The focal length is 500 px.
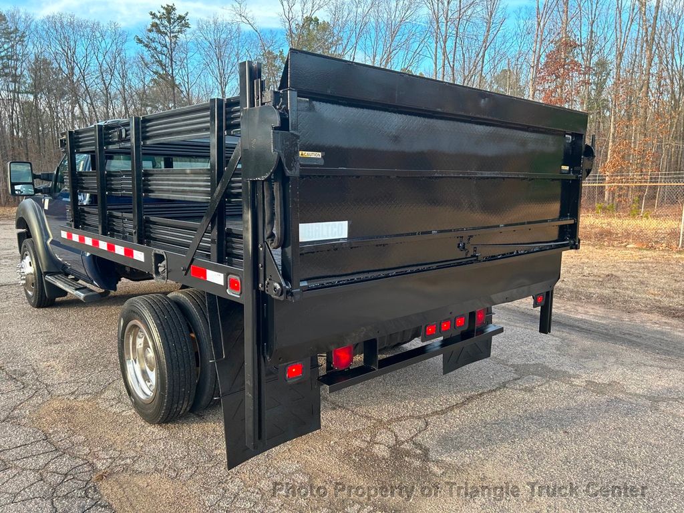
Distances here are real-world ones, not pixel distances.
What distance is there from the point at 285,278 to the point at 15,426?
2461mm

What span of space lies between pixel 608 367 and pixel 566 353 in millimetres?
436

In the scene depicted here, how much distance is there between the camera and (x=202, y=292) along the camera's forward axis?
3229 millimetres

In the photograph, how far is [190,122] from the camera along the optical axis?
2.91 meters

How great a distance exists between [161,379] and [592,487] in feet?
8.57

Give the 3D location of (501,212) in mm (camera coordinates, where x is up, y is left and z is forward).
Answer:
(298, -1086, 3438)

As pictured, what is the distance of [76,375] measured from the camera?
14.1ft

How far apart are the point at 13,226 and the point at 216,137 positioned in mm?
18805

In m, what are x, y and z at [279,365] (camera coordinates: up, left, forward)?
(-0.56, 0.32, 2.58)

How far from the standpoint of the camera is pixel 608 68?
2958cm

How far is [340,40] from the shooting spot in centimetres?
2272

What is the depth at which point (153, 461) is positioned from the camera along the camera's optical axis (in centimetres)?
303

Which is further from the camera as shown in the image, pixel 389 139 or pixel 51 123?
pixel 51 123

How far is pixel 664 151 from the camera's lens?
27.1 metres

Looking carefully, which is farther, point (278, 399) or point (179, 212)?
point (179, 212)

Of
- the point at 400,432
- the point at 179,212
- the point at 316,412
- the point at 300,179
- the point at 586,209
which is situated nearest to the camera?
the point at 300,179

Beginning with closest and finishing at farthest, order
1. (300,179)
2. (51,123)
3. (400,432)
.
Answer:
(300,179) → (400,432) → (51,123)

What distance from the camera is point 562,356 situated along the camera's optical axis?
16.0 ft

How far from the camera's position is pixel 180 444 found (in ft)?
10.5

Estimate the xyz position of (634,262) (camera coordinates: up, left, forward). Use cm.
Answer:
(-13, -582, 1004)

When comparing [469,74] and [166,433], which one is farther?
[469,74]

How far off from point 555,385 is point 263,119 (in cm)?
332

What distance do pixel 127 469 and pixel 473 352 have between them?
254 centimetres
